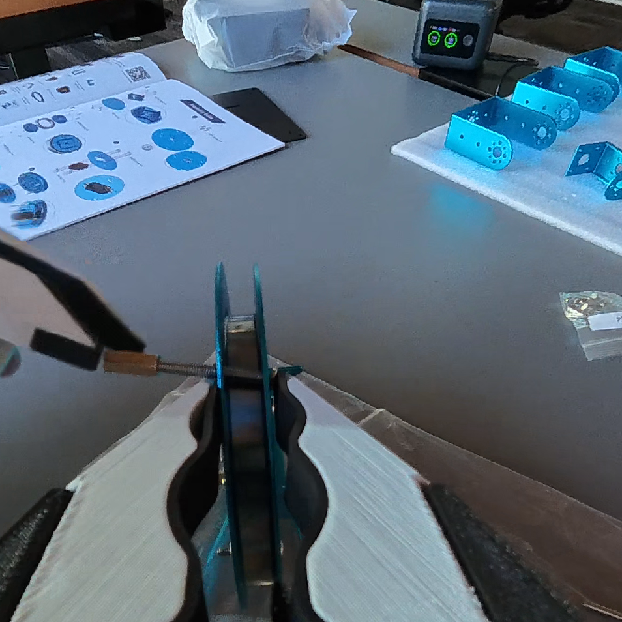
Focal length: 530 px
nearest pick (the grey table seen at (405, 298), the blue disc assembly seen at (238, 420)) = blue disc assembly
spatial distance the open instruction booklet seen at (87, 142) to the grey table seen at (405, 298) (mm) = 340
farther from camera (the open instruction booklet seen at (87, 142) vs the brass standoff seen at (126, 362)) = open instruction booklet
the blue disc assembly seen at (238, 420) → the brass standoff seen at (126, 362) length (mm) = 38
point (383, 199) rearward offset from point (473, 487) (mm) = 211
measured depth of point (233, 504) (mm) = 124
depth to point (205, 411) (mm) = 114
